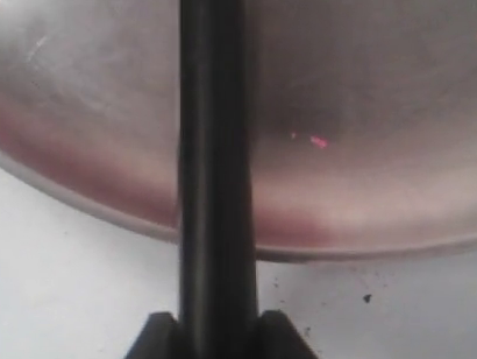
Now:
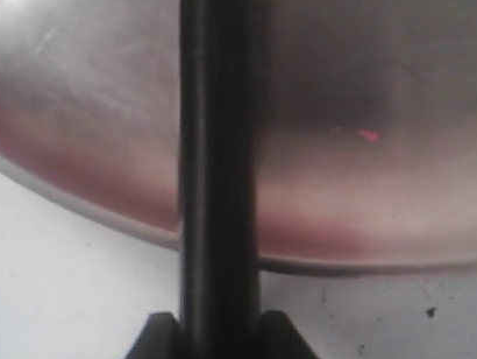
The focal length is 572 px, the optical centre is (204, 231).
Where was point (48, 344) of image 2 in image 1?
[23, 327]
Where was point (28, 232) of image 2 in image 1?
[10, 222]
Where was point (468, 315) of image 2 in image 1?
[399, 301]
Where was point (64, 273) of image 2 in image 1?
[42, 260]
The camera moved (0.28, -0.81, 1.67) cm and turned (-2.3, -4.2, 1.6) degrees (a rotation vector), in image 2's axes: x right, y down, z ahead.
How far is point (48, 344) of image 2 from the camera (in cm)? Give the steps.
In image 1: (23, 327)
Lens distortion: small
Corrected for the turn = (23, 327) rotated by (2.3, 4.2, -1.6) degrees = (71, 306)
Shift in y = 306 - 344 = -38 px
Pixels from centre = 306 - 231 = 75 px
Depth = (focal length * move down - pixels from centre * move ahead) / shift = (572 * (-0.81) - 75 * 1.67) / (-38) = (-463.32 - 125.25) / (-38) = -588.57 / (-38) = 15.5 cm
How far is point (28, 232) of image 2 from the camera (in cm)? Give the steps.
In image 1: (10, 222)
Lens distortion: small
Corrected for the turn = (10, 222) rotated by (2.3, 4.2, -1.6) degrees = (55, 204)
Shift in y = 204 - 232 = -28 px
Pixels from centre = 204 - 231 = -27 px
Depth = (focal length * move down - pixels from centre * move ahead) / shift = (572 * (-0.81) - (-27) * 1.67) / (-28) = (-463.32 - (-45.09)) / (-28) = -418.23 / (-28) = 14.9 cm
